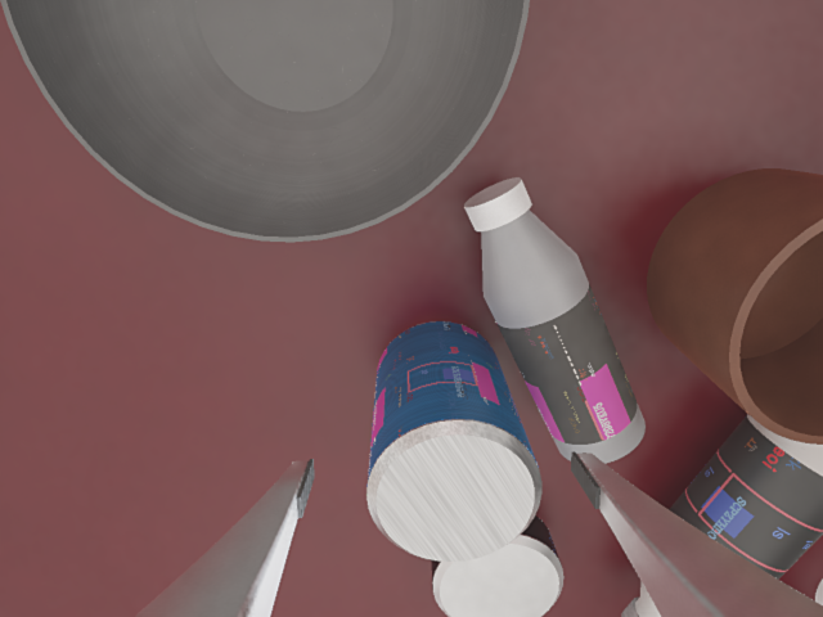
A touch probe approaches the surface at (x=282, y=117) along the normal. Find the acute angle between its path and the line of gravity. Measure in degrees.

29

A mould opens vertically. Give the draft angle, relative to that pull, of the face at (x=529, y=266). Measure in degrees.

68

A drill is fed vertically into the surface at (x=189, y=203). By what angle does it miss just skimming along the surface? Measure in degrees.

13

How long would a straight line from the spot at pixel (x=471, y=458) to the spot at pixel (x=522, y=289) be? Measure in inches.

3.3

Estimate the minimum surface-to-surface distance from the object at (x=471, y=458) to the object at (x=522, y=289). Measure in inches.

0.3

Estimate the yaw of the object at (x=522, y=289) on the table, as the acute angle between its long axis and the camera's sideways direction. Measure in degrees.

63

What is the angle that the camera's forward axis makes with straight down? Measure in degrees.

21

